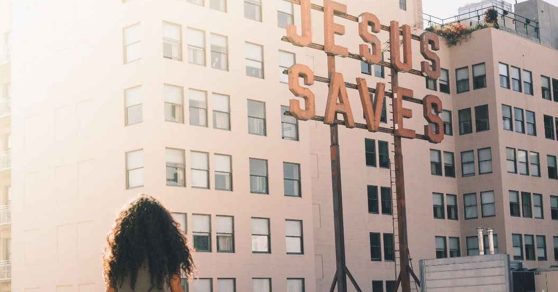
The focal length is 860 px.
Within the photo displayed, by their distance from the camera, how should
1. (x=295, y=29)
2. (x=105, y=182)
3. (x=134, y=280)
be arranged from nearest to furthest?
1. (x=134, y=280)
2. (x=295, y=29)
3. (x=105, y=182)

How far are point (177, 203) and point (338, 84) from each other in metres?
10.2

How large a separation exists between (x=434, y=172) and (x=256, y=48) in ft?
61.3

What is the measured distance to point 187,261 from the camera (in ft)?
24.4

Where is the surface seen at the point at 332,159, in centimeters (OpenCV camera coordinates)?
(230, 58, 3647)

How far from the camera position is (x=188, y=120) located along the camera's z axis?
140 feet

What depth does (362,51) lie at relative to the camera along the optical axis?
128 feet

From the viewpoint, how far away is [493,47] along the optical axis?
2388 inches

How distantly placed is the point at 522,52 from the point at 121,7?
108 ft

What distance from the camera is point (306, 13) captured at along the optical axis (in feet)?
120

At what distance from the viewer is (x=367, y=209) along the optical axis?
52796mm

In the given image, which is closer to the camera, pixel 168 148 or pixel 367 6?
pixel 168 148

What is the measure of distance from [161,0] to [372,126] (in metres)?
12.3

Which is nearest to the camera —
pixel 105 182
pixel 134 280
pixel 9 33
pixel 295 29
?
pixel 134 280

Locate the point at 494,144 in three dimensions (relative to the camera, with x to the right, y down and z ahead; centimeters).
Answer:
(1493, -7, 5946)

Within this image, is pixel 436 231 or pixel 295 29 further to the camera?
pixel 436 231

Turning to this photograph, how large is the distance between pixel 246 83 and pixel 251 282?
34.4 ft

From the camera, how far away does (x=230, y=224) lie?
1731 inches

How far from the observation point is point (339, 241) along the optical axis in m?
35.9

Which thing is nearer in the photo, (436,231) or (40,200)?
(40,200)

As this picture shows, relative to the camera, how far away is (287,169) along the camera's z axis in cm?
4761

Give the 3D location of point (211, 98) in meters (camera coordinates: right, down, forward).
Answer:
(-3.44, -2.46, 43.86)

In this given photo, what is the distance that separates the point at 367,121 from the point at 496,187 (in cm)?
2326
